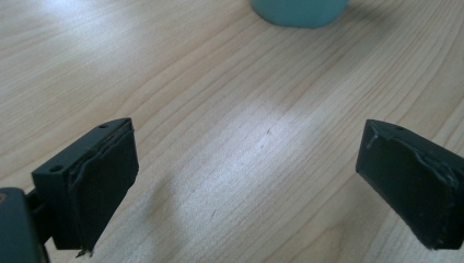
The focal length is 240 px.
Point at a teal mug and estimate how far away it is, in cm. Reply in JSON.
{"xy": [311, 13], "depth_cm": 15.7}
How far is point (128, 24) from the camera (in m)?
0.172
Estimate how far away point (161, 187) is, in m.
0.115
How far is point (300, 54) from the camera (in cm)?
15.6
